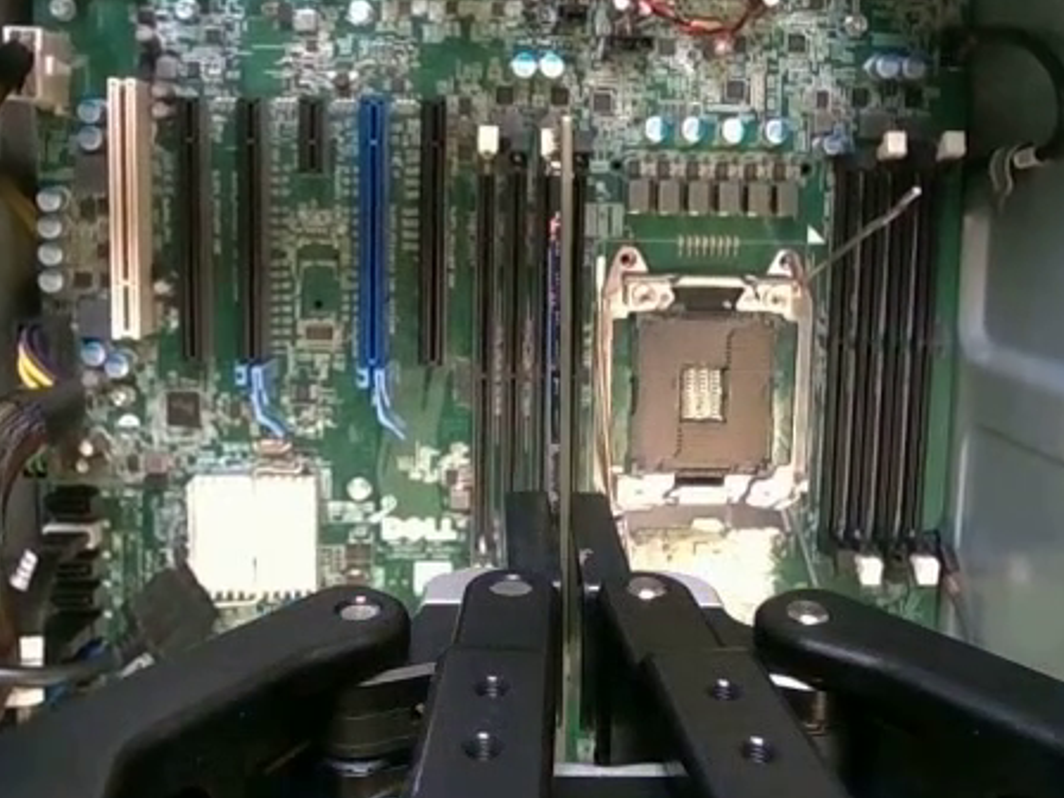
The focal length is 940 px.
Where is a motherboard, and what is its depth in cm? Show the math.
Location: (328, 188)
Opposite edges: (39, 268), (953, 268)
Size in the image = 953 - 39 = 914 px
Actual size: about 32.0 cm
Depth = focal length * actual size / size in the image = 940 * 32.0 / 914 = 32.9 cm
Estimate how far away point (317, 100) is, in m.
0.310
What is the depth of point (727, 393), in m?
0.330
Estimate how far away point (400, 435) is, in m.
0.330
